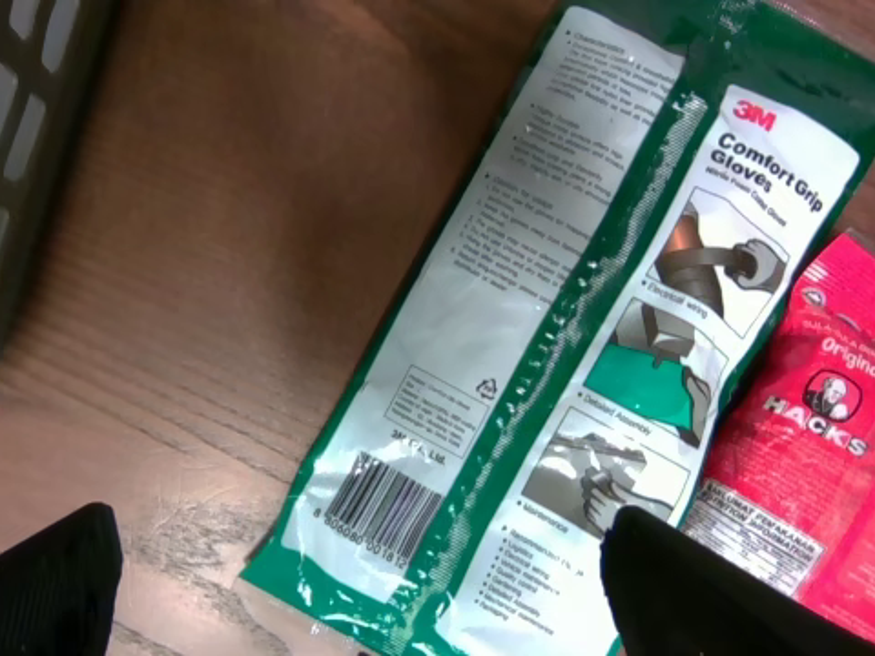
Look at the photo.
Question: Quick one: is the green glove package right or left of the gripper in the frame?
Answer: right

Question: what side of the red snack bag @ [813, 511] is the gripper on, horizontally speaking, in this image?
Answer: left

